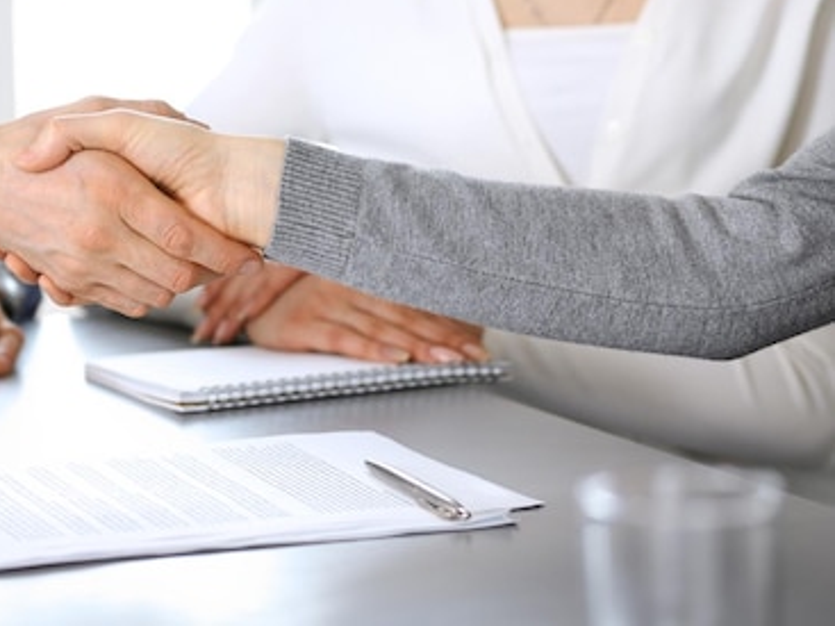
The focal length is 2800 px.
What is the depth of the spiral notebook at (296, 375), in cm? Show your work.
Opposite edges: (99, 386), (498, 365)
Actual size across the view ≈ 21.8 cm
Apparent size = sqrt((498 - 99)^2 + (386 - 365)^2) = 400 px
Distance = focal length * actual size / apparent size = 2800 * 21.8 / 400 = 152.6 cm
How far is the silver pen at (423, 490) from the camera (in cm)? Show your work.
Opposite edges: (364, 461), (469, 519)
Actual size across the view ≈ 5.3 cm
Apparent size = sqrt((469 - 364)^2 + (519 - 461)^2) = 120 px
Distance = focal length * actual size / apparent size = 2800 * 5.3 / 120 = 123.7 cm
